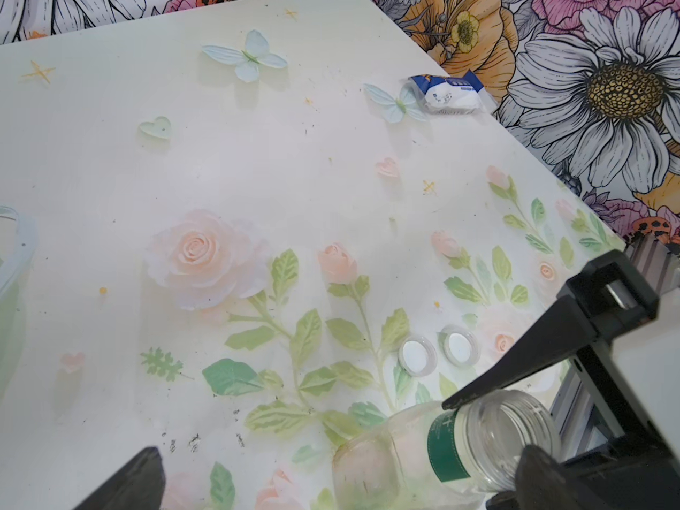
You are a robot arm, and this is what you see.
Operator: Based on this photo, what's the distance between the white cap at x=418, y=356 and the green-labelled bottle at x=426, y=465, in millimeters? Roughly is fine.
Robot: about 206 mm
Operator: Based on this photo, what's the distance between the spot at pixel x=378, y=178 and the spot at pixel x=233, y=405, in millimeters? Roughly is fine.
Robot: about 326 mm
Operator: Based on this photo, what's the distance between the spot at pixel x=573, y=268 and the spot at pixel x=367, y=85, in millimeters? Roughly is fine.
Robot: about 418 mm
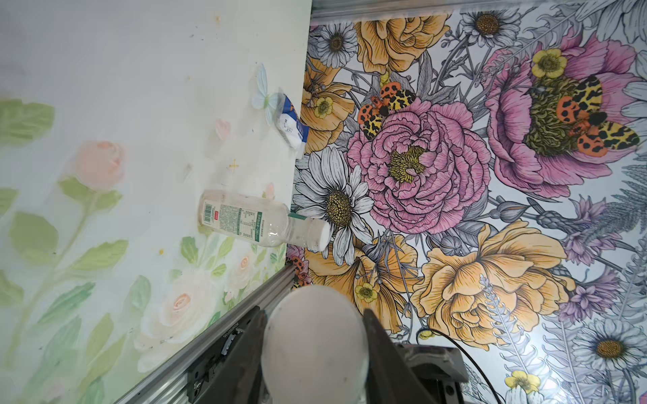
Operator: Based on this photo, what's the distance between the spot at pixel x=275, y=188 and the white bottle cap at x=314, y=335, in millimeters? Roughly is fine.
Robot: about 501 mm
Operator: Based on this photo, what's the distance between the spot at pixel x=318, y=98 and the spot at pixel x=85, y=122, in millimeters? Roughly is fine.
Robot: about 566 mm
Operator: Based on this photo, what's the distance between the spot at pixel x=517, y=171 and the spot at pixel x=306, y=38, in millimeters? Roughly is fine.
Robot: about 607 mm
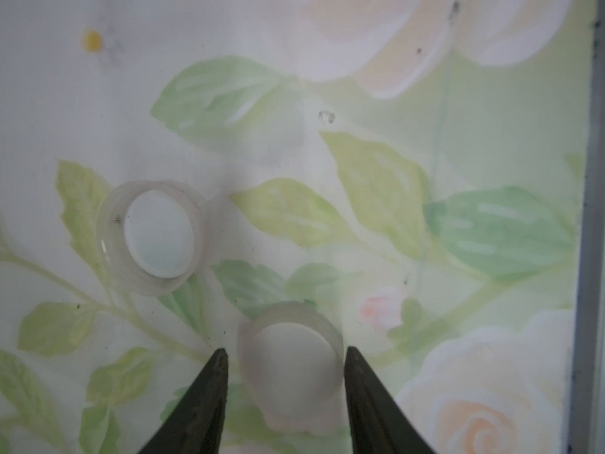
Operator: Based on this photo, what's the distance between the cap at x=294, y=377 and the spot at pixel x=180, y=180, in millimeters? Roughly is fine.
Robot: about 83 mm
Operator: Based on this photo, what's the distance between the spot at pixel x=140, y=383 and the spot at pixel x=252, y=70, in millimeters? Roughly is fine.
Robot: about 138 mm
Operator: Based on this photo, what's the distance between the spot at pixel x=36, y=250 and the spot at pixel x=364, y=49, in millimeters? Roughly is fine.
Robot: about 160 mm
